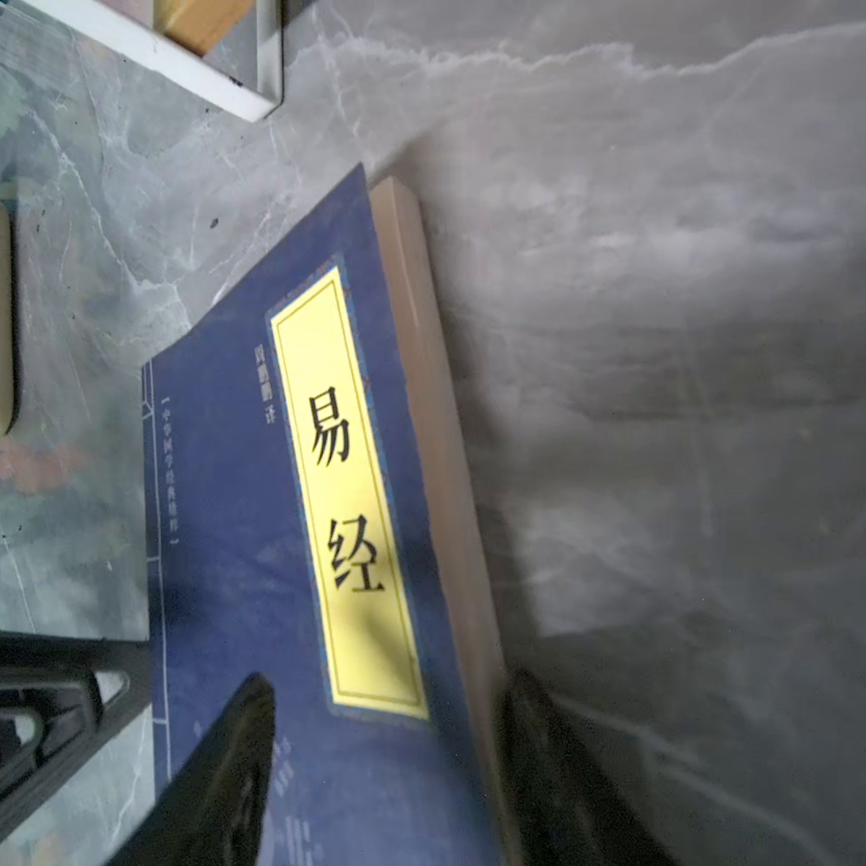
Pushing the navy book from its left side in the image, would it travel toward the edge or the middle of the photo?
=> The middle.
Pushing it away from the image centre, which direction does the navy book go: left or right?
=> Left.
